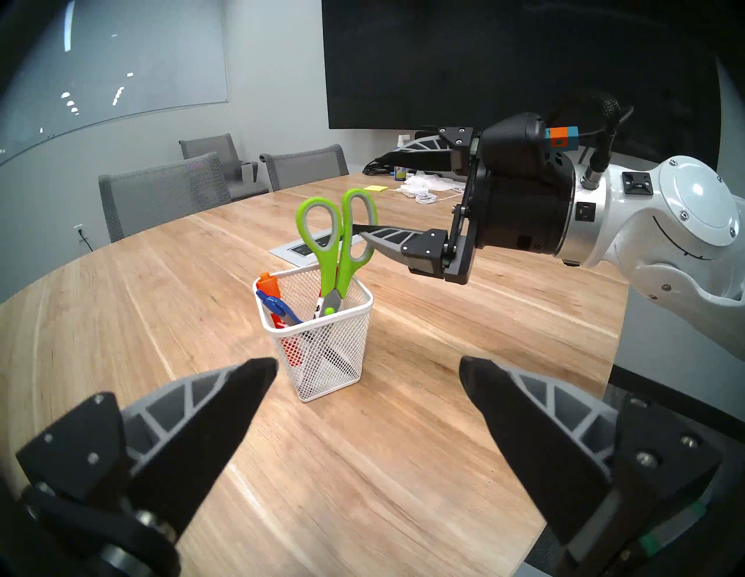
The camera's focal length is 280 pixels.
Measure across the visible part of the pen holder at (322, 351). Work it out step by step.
Real span ≈ 13.6 cm
Opposite edges: (300, 268), (347, 385)
Span in pixels = √((347 − 300)² + (385 − 268)²) = 126 px
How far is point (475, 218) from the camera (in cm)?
20.9
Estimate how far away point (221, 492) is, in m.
0.20
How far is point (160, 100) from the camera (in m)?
1.82
